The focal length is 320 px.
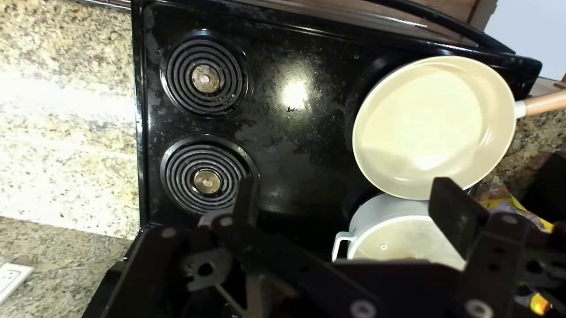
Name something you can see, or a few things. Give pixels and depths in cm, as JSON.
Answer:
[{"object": "cream pan", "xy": [424, 124], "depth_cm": 66.2}, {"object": "black stove", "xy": [301, 150], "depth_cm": 71.0}]

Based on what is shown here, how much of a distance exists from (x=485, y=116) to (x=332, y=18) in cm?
34.6

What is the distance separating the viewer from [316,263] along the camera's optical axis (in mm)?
90

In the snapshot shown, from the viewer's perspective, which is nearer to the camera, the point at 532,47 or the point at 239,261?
the point at 239,261

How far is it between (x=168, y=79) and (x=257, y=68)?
0.18 meters

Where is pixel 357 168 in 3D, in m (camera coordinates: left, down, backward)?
(-0.161, 0.021, -0.726)

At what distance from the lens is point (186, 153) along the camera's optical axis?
71.9cm

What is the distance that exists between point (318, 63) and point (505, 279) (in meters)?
0.58

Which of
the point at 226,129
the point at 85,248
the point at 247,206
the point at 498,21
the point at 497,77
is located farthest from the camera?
the point at 498,21

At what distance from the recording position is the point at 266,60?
625mm

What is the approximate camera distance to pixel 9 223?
2.909 feet

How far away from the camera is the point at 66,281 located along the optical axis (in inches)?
30.29

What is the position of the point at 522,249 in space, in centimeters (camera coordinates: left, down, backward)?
(-6.9, 2.6, -9.5)

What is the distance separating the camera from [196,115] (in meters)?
0.68

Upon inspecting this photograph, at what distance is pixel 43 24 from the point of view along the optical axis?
2.203ft

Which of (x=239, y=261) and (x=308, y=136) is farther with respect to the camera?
(x=308, y=136)

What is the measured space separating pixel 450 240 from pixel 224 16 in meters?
0.57

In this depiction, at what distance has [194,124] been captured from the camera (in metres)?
0.69
